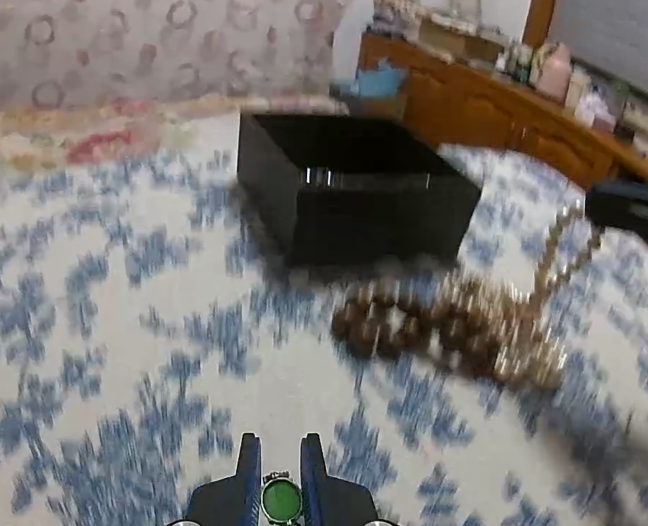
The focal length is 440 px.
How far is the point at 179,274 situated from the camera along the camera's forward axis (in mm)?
239

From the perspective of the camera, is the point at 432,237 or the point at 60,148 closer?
the point at 432,237

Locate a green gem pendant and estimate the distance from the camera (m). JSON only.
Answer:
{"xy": [280, 499], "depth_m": 0.096}

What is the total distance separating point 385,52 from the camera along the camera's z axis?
208.7 cm

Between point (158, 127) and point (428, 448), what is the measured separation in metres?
1.22

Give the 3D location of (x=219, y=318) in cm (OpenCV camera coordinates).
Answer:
(-5.2, 2.7, 21.7)

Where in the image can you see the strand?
(544, 278)

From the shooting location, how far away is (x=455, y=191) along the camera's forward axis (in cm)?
26.5

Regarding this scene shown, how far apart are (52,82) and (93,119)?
777 mm

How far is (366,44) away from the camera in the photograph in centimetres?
220.4

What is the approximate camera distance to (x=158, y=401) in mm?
171

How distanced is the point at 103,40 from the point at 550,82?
189.9 cm

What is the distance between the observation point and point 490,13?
190.6 cm

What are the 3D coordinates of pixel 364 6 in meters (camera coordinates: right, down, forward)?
(0.250, -1.414, 2.125)

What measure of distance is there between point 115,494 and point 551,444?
0.660ft

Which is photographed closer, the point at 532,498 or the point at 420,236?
the point at 532,498

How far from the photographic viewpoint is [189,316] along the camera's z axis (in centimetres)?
21.4

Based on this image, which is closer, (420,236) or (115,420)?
(115,420)

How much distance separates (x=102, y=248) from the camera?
24.8cm
